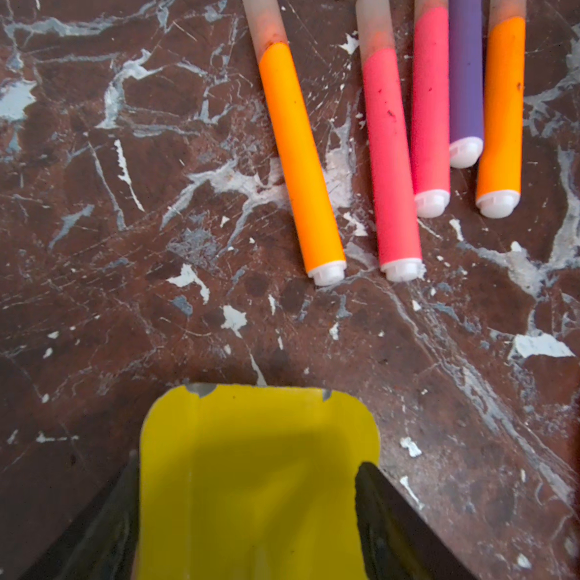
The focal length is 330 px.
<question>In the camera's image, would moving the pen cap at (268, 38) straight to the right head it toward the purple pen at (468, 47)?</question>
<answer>yes</answer>
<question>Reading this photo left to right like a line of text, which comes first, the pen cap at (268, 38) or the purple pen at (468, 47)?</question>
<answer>the pen cap</answer>
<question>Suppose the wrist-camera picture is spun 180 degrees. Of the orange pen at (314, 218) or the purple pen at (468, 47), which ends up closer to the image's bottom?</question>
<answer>the purple pen</answer>
